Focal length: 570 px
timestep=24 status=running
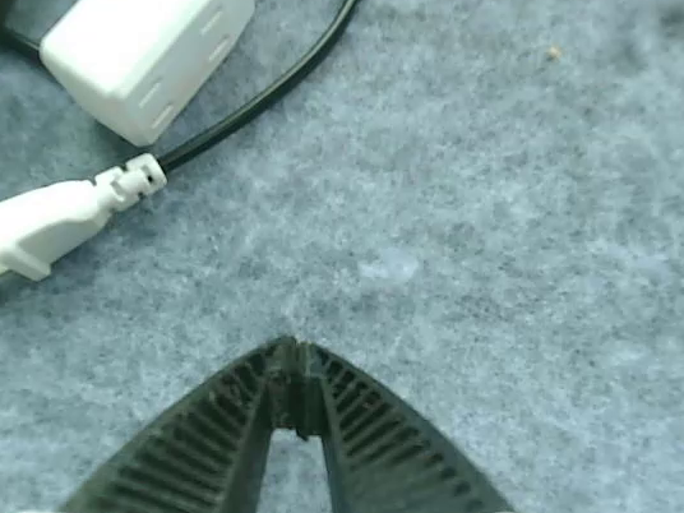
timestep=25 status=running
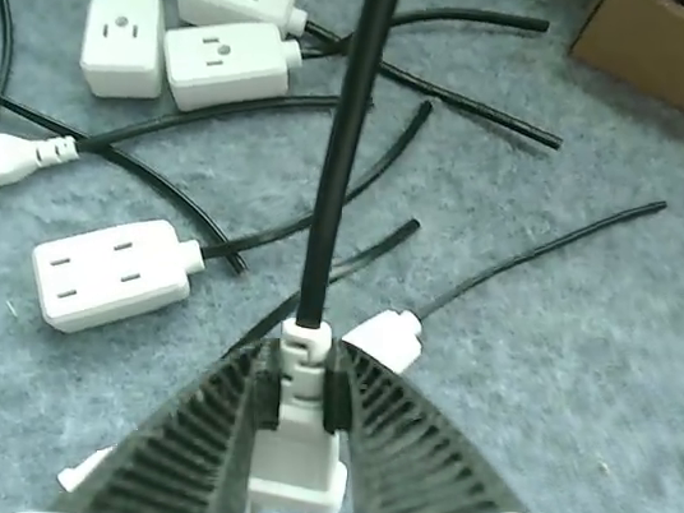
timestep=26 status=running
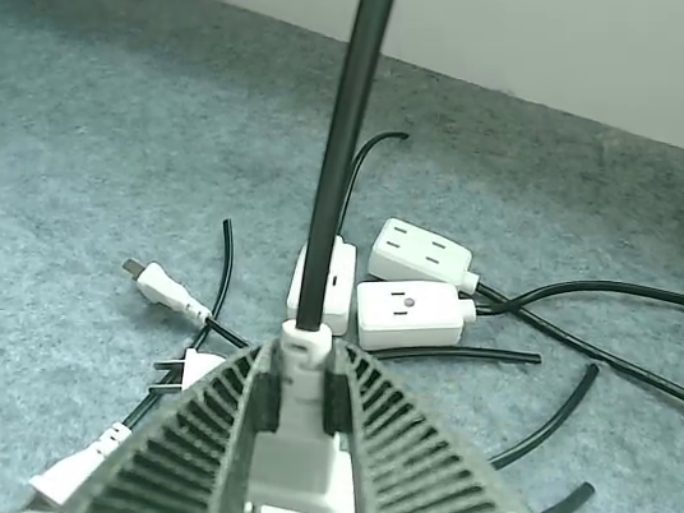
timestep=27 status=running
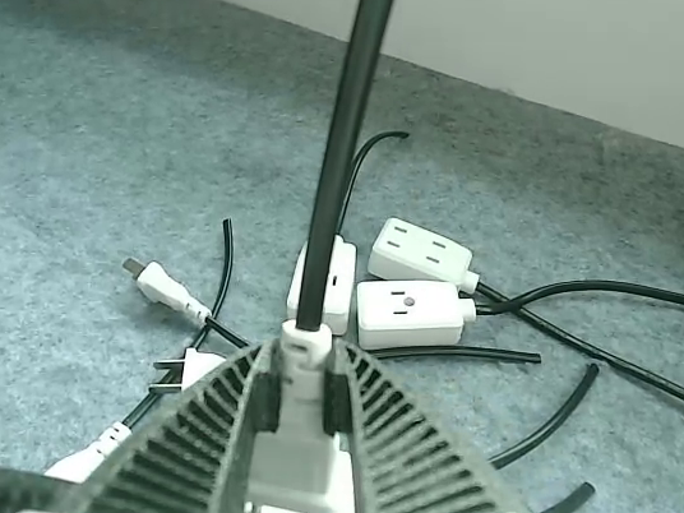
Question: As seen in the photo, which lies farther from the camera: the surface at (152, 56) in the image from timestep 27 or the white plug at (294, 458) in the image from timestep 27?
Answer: It would be the surface at (152, 56) in the image from timestep 27.

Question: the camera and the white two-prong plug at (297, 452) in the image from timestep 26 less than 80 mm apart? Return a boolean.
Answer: false

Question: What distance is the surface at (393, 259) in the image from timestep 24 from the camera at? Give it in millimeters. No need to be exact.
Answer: 140 mm.

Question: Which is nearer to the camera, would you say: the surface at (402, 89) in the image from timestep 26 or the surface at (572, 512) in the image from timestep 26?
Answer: Pretty sure it's the surface at (572, 512) in the image from timestep 26.

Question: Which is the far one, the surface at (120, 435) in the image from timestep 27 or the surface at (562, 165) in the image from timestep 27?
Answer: The surface at (562, 165) in the image from timestep 27.

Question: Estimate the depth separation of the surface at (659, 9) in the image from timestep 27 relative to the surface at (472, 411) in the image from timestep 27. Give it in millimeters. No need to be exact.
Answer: The surface at (659, 9) in the image from timestep 27 is farther by 93 mm.

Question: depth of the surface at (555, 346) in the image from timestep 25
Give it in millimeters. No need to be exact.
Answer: About 230 mm.

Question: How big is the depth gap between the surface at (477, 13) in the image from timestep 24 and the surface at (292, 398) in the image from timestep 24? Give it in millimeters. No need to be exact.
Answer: About 36 mm.

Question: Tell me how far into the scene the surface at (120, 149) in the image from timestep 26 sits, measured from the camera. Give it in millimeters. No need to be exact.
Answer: The depth is 386 mm.

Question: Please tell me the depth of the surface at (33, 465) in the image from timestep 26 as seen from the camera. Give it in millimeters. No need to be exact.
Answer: 240 mm.

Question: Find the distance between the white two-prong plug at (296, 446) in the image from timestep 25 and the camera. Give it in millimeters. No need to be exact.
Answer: About 118 mm from the camera.

